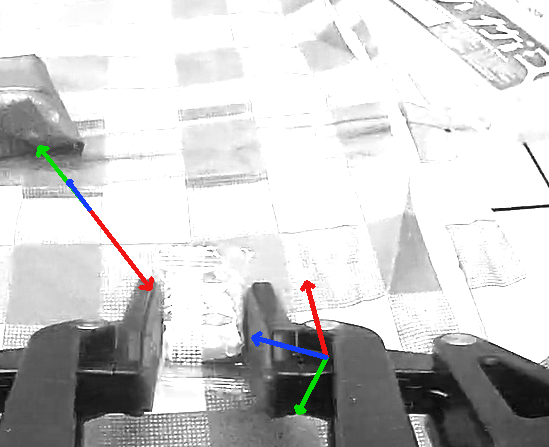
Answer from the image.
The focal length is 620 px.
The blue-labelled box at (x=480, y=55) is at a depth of 229 mm.
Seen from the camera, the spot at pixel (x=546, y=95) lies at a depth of 231 mm.
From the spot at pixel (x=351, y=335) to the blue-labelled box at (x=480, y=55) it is 168 mm.
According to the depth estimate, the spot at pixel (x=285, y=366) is 100 mm from the camera.
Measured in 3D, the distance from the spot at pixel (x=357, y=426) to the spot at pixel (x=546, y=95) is 201 mm.
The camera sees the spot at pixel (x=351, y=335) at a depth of 98 mm.
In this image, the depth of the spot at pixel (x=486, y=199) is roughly 217 mm.
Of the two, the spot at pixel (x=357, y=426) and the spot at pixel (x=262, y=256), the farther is the spot at pixel (x=262, y=256).
